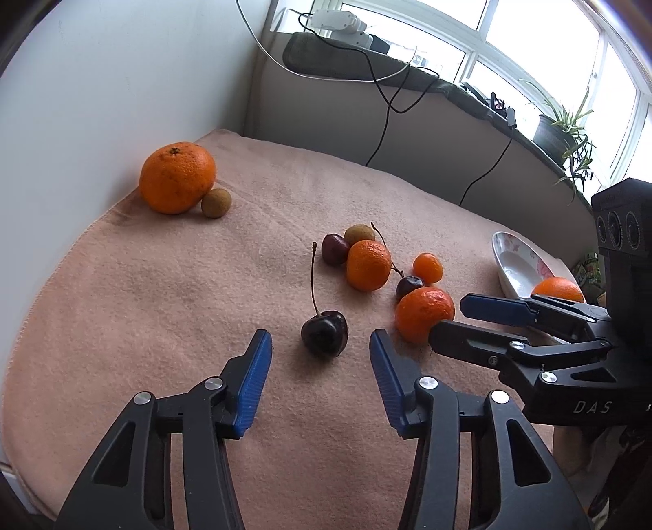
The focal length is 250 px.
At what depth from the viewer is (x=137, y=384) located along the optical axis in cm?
9.4

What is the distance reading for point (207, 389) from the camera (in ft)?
0.238

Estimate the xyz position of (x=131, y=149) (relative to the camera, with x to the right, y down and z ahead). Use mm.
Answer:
(-173, -111, 160)

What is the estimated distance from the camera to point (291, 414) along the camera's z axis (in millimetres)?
112

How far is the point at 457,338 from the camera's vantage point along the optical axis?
0.111 metres

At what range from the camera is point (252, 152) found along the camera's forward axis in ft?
0.967

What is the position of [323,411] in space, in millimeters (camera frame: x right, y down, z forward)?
(1, 73, 117)

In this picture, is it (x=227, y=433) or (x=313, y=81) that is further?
(x=313, y=81)

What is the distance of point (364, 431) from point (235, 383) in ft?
0.260

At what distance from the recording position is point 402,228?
0.258m

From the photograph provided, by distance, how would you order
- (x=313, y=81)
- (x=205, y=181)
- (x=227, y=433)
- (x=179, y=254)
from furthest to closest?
(x=313, y=81)
(x=205, y=181)
(x=179, y=254)
(x=227, y=433)

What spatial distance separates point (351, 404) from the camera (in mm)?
123

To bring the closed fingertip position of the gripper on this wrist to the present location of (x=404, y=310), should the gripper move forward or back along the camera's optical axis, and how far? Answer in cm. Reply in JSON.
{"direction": "forward", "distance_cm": 2.1}

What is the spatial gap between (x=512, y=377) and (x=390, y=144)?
466 millimetres

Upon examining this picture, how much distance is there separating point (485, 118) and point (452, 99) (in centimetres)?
8.7

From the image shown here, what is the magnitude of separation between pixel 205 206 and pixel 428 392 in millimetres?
202

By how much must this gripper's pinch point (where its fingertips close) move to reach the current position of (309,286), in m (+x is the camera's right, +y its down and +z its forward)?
(-0.008, -0.024, 0.044)

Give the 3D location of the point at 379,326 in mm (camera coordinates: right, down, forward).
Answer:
(40, 38, 165)

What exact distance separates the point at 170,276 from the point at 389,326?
0.502 feet

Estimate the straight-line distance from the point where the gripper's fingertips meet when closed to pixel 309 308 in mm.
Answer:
33

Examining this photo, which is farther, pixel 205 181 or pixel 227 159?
pixel 227 159

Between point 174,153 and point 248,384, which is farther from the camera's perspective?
point 174,153

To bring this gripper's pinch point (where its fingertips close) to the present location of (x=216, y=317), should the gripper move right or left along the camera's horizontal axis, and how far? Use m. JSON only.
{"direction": "left", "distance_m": 0.062}

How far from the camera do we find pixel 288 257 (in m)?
0.187

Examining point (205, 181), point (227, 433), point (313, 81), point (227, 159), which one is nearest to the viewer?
point (227, 433)

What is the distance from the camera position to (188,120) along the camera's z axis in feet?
0.786

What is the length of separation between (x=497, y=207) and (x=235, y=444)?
2.174 ft
